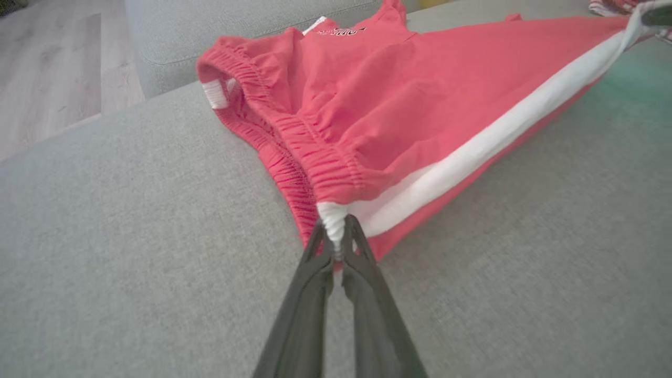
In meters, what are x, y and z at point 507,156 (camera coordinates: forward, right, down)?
(0.173, 0.117, -0.030)

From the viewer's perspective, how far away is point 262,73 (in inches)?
6.46

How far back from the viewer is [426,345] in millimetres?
120

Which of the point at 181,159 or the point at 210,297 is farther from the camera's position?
the point at 181,159

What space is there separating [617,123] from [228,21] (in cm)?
50.5

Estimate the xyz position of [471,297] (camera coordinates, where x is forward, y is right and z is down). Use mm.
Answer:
(130, 69, 50)

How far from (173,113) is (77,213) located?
0.380 feet

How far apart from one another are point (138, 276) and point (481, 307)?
189 millimetres

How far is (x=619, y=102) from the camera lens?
19.9cm

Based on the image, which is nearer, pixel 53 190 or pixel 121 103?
pixel 53 190

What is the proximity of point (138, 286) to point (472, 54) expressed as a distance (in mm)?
299

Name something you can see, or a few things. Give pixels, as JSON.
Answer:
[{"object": "gathered elastic waistband", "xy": [293, 131]}]

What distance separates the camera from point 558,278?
0.435 ft

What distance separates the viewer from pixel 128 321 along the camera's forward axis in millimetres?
133

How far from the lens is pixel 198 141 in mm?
207

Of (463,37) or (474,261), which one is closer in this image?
(474,261)

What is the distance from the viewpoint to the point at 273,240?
0.497 feet

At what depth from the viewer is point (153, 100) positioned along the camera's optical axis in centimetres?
26.6
